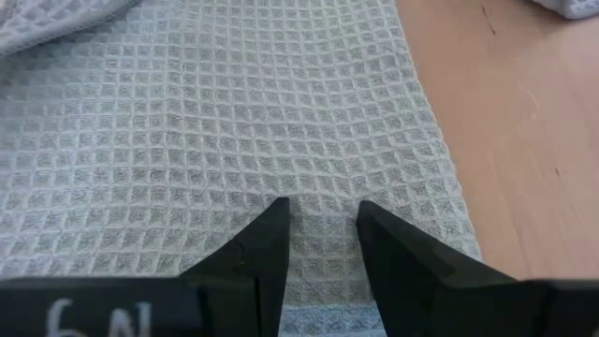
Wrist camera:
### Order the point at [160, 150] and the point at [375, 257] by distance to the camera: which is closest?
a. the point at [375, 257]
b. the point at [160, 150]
a. the point at [375, 257]

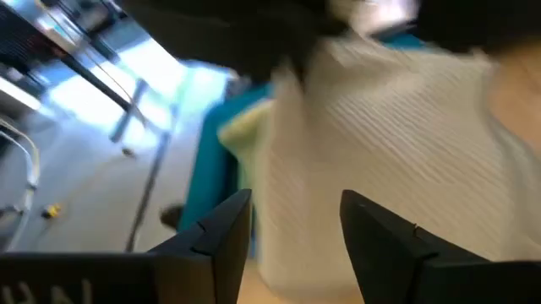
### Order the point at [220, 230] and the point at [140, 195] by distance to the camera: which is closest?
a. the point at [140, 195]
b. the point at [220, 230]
b. the point at [220, 230]

